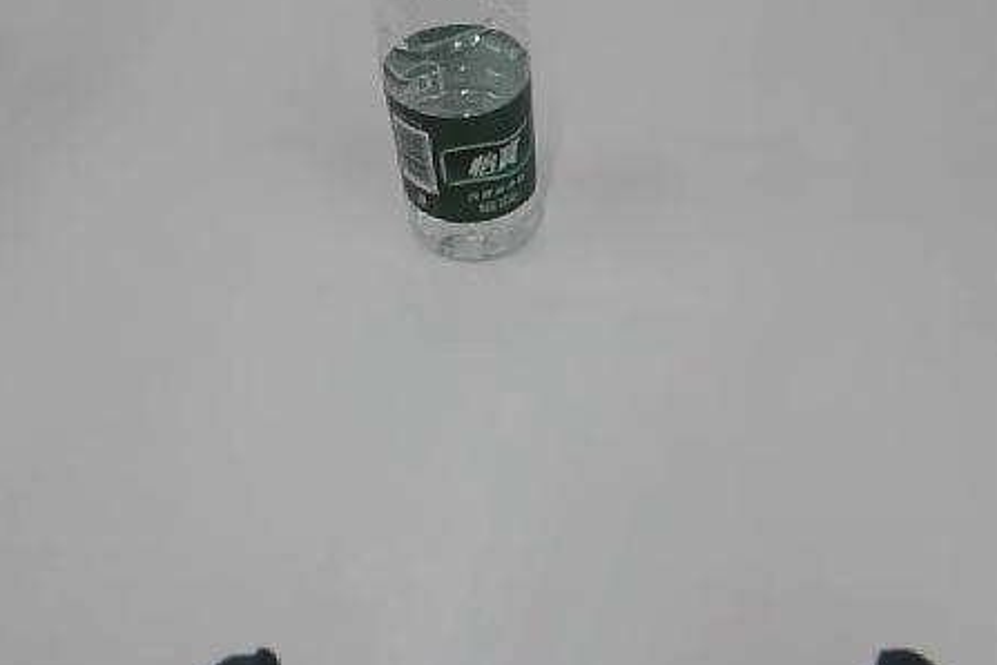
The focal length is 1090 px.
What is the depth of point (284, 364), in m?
0.45
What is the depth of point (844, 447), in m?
0.42
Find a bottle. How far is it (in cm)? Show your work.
Position in the image: (456, 41)
Edges: (392, 115), (530, 104)
Size in pixels = √((530 − 392)² + (115 − 104)²) = 138 px
True size ≈ 5.5 cm
Distance = focal length × true size ÷ size in pixels = 1090 × 5.5 ÷ 138 = 43.4 cm
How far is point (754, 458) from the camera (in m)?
0.42
